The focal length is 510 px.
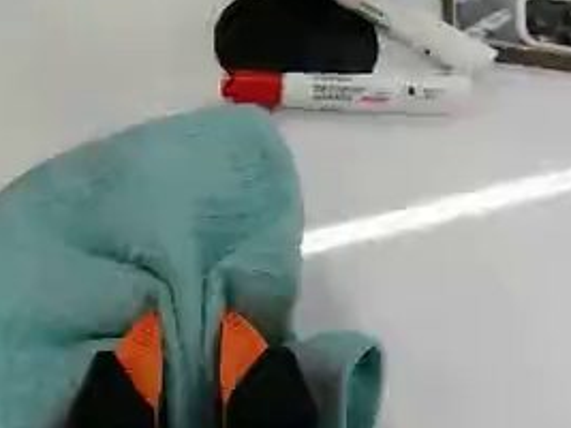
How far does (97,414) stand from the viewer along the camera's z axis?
11.6cm

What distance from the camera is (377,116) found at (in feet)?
0.913

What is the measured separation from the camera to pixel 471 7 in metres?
0.310

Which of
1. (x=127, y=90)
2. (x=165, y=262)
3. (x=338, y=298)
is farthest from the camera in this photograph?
(x=127, y=90)

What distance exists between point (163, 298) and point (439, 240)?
0.136 meters

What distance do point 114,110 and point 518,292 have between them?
208mm

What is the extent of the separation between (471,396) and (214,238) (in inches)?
4.85

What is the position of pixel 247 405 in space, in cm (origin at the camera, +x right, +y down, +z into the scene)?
(-1.0, 4.7, 12.2)

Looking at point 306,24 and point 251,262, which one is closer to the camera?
point 251,262

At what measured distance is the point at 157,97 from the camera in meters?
0.264

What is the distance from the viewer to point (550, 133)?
28.9cm

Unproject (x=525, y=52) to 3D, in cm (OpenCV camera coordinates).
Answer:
(12.2, -8.4, 30.2)

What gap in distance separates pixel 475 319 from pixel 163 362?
141 millimetres

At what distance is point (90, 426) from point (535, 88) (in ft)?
0.923

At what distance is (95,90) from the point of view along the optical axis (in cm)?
26.0

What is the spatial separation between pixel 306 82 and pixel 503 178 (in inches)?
4.15

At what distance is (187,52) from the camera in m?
0.281

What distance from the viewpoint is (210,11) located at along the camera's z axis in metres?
0.297

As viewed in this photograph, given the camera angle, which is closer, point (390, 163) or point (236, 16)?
point (390, 163)

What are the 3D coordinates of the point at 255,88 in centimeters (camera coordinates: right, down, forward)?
(-1.6, -6.2, 26.1)

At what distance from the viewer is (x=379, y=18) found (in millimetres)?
294

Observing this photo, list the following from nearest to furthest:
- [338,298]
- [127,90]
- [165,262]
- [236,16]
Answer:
[165,262] → [338,298] → [127,90] → [236,16]

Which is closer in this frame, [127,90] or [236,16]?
[127,90]
